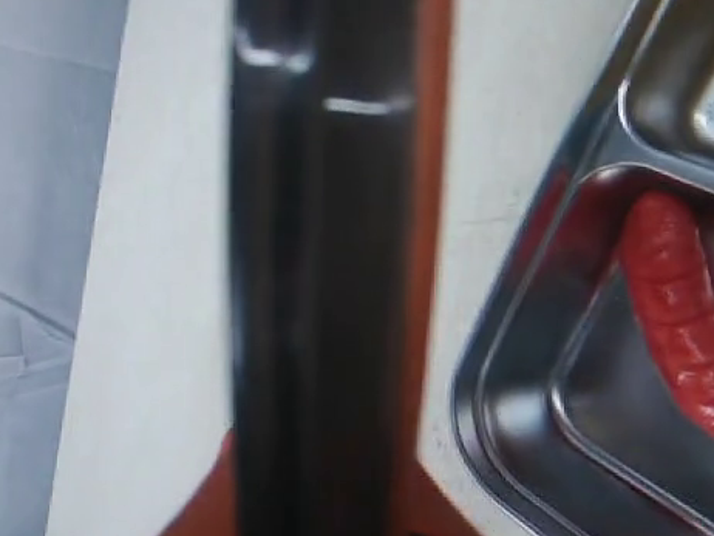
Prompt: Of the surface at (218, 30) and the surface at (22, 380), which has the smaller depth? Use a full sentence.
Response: Of the surface at (218, 30) and the surface at (22, 380), the one in front from the camera's view is the surface at (218, 30).

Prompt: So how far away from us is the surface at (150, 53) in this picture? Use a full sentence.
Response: From the viewpoint of this photo, the surface at (150, 53) is 522 millimetres away.

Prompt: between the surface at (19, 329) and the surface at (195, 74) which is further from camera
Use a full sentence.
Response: Depth comparison of the surface at (19, 329) and the surface at (195, 74): the farther is the surface at (19, 329).

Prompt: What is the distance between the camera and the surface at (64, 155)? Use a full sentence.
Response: The distance from the camera to the surface at (64, 155) is 583 millimetres.

